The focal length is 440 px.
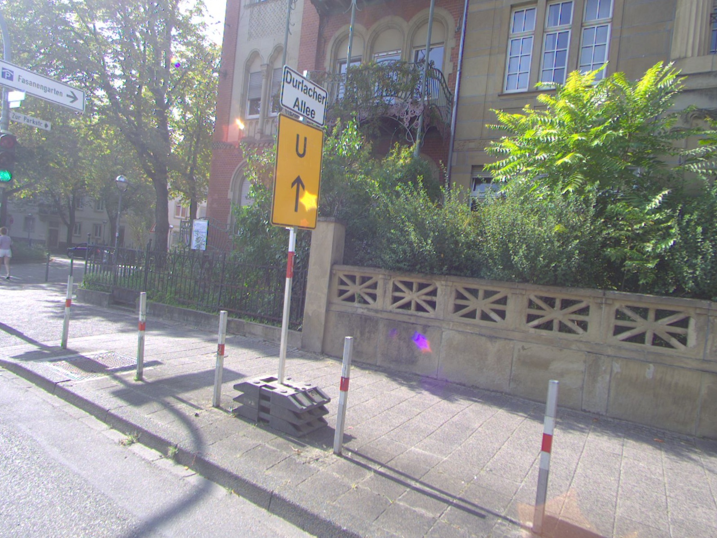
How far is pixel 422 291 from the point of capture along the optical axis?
21.0ft

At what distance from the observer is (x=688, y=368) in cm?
473

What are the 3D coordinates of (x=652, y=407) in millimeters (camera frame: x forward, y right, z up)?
(4841, 3174, -1446)

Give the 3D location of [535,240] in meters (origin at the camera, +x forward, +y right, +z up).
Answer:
(6.09, 2.39, 0.37)

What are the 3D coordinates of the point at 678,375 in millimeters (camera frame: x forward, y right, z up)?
(4731, 3370, -1079)

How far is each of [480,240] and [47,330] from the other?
691cm

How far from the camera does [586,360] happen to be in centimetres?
515

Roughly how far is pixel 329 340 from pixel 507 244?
293 cm

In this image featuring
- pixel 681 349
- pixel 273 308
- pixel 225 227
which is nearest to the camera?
pixel 681 349

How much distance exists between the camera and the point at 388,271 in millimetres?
6358

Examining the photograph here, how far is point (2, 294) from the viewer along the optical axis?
10666mm

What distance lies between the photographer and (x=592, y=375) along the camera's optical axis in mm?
5129

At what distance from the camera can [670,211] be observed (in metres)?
5.24

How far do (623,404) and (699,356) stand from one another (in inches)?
34.5

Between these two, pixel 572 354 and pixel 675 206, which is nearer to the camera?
pixel 572 354

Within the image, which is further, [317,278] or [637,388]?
[317,278]

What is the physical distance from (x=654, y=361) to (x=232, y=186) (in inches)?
547

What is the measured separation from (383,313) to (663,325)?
131 inches

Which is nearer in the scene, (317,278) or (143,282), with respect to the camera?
(317,278)

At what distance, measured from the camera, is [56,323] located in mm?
7562

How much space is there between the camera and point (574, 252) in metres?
5.34

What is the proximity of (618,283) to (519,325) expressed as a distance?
1339 mm

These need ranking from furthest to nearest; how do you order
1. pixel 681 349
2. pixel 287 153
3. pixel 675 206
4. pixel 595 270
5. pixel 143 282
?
pixel 143 282
pixel 675 206
pixel 595 270
pixel 681 349
pixel 287 153
